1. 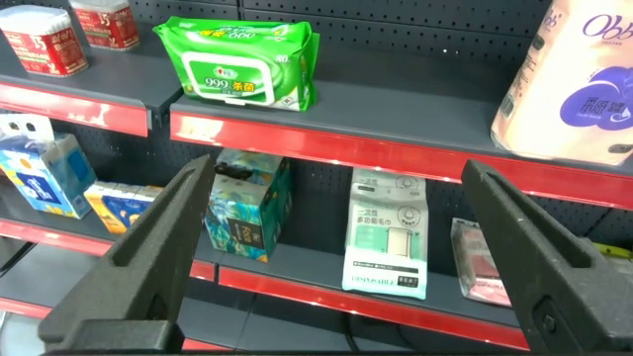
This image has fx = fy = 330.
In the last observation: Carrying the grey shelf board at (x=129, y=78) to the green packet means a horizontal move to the right in the frame.
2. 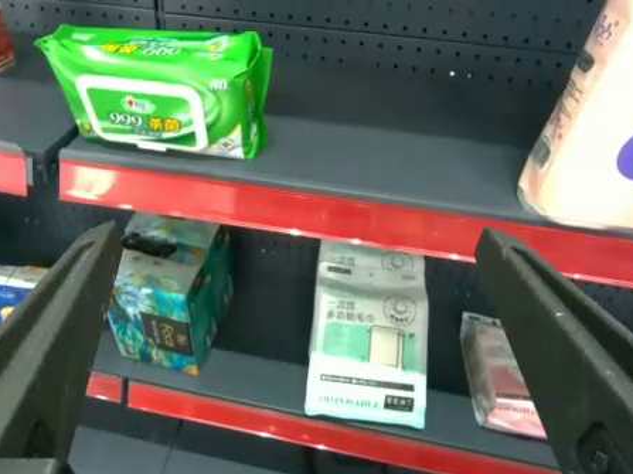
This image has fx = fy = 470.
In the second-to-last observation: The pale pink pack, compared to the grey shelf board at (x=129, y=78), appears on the right side in the image.
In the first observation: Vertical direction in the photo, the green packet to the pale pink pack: down.
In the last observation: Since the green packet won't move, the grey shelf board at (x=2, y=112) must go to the right in the image to meet it.
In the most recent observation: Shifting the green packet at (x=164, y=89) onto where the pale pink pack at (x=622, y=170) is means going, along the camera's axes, 35 centimeters right, 7 centimeters down and 3 centimeters back.
